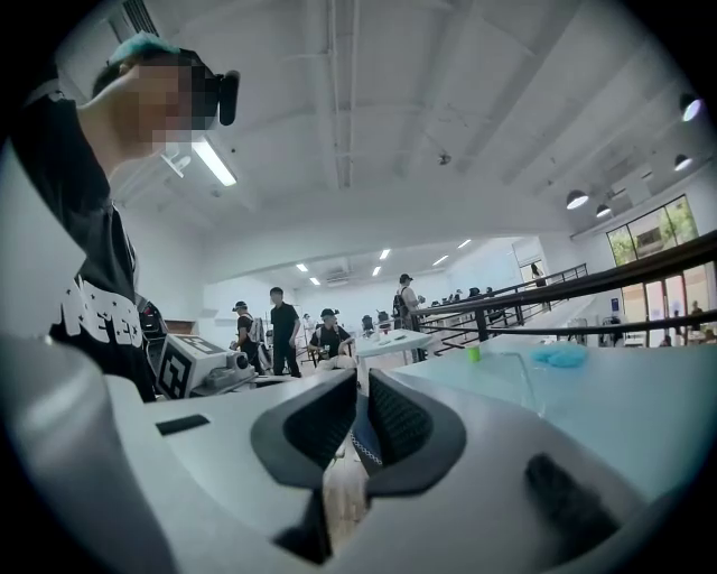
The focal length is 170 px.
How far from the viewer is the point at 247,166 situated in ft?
6.456

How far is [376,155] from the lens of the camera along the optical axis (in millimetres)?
2455

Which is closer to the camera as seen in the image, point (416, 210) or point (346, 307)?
point (416, 210)

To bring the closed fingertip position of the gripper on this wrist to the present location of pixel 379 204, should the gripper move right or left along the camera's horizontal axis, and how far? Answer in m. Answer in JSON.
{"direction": "right", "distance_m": 0.350}

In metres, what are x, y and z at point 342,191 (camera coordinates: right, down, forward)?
(-0.348, -1.836, 2.935)

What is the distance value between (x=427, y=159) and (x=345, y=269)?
3.466 meters

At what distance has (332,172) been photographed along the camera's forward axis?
2.445 meters

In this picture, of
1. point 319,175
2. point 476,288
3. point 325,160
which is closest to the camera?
point 325,160

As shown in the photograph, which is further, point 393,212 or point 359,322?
point 359,322

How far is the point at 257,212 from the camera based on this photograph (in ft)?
9.224

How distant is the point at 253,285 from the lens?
4.315 metres

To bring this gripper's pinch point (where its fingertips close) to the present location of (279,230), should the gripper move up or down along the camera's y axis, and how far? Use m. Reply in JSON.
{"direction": "up", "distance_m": 1.094}

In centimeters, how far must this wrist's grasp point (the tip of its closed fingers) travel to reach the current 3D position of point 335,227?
298.7

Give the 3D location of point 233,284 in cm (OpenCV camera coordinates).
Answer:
(-298.6, -10.0, 344.7)

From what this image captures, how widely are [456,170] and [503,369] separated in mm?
4086

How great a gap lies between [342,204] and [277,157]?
52.76 inches

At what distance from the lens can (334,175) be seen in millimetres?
2530

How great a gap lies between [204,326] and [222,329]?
18.93 inches

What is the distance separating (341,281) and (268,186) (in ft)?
10.286

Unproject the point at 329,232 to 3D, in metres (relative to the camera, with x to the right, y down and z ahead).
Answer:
(-0.531, -0.964, 2.822)

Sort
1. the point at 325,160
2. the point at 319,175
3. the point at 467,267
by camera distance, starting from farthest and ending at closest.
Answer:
1. the point at 467,267
2. the point at 319,175
3. the point at 325,160

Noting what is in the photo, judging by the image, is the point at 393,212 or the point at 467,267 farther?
the point at 467,267

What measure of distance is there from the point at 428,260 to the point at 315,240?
356.1 cm

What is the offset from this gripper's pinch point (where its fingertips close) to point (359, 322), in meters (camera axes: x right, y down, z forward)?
(-0.043, 0.992, 5.054)

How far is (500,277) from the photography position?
15.077 feet

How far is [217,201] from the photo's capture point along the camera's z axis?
228.3 cm

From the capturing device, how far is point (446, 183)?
10.156ft
